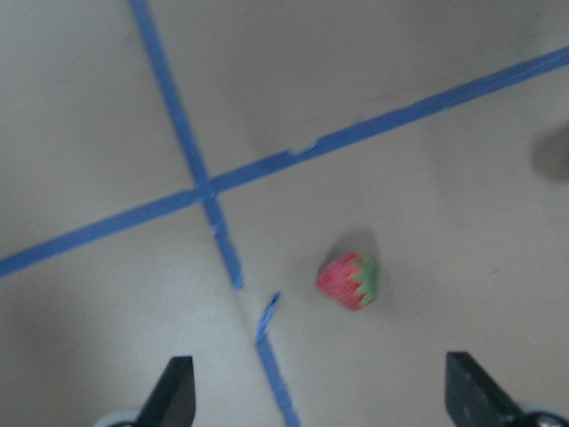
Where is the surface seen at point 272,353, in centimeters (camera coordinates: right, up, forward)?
(-0.8, -8.6, 25.7)

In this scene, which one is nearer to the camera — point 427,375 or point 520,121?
point 520,121

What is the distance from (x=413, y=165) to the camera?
0.791 feet

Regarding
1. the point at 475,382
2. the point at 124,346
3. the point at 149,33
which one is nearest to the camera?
the point at 475,382

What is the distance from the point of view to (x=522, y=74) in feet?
0.768

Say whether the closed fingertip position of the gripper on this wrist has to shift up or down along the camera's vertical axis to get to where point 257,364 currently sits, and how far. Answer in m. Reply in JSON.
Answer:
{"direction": "down", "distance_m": 0.036}

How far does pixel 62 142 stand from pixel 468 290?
0.256m

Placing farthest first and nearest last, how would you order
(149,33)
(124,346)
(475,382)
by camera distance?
(124,346)
(149,33)
(475,382)

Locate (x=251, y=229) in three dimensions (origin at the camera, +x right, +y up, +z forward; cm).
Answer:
(-2.1, -0.8, 24.5)

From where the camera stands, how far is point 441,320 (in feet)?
0.841

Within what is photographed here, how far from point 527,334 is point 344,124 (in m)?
0.175

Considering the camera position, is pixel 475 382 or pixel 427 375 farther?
pixel 427 375

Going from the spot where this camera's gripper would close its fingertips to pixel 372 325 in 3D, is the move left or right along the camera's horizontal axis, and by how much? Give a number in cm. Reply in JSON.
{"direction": "right", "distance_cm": 4.1}

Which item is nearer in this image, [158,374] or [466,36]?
[466,36]

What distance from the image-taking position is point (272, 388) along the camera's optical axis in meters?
0.260

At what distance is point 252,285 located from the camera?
9.84 inches

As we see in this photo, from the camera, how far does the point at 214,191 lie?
24.1cm

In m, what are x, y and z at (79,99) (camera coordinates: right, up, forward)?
(-0.116, 0.065, 0.231)

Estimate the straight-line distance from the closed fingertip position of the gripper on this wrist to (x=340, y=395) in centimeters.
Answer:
11.9

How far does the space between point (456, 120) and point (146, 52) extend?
0.180 meters

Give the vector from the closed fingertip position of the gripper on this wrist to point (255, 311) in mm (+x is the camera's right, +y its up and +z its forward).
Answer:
(-31, -1, 92)

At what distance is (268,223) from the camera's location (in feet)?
0.802

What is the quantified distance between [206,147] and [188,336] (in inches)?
4.57

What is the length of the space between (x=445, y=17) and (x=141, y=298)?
0.239 metres

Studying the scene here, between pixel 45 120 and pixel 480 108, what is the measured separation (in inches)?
9.76

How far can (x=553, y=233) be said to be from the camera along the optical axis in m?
0.249

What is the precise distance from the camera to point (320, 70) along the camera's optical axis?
23.2cm
